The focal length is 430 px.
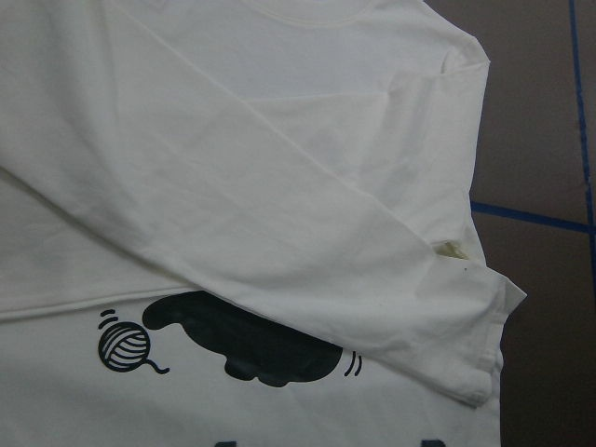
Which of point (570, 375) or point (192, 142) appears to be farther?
point (570, 375)

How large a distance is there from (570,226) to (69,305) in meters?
0.489

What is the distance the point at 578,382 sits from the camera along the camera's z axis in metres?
0.437

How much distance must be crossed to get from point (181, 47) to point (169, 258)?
0.135m

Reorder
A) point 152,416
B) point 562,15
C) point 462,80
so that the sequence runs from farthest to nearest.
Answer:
1. point 562,15
2. point 462,80
3. point 152,416

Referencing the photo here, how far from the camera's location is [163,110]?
0.255 metres

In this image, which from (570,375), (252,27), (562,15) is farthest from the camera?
(562,15)

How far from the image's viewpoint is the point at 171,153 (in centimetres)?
25.1

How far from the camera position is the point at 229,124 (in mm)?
272

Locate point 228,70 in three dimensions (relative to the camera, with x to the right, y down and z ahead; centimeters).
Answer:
(-4.6, -10.2, 28.5)

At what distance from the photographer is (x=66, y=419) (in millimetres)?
201

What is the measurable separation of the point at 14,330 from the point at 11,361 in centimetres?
1.4

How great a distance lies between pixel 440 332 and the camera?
0.296 meters

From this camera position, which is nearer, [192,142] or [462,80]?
[192,142]

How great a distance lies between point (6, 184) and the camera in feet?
0.677

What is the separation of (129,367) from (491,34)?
1.588ft

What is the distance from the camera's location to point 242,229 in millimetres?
256

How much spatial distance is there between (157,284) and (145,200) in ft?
0.150

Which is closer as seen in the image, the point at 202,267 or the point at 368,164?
the point at 202,267

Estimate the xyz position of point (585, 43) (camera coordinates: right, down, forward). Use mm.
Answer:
(366, -233, 549)

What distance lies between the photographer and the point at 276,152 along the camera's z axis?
0.926 feet

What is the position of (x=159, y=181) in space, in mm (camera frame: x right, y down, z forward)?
(-78, -25, 243)

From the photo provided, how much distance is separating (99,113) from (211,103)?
0.068 m
